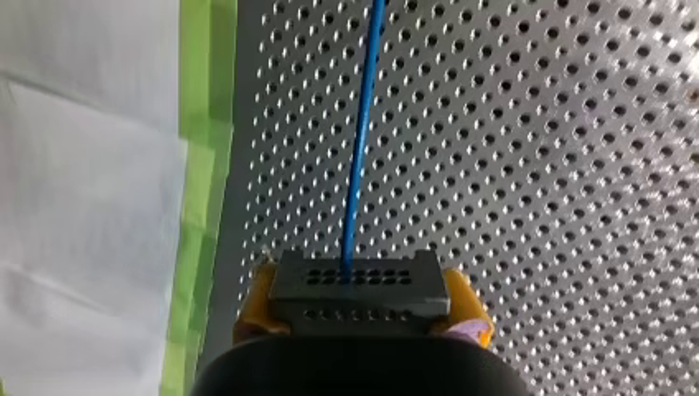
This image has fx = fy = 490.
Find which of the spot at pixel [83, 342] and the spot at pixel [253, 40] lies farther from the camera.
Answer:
the spot at pixel [83, 342]
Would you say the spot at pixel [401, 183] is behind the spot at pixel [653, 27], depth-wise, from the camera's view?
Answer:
yep
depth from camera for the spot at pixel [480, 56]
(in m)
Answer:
0.361 m
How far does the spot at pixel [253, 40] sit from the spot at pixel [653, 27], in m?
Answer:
0.287 m
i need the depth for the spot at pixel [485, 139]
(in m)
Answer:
0.385 m
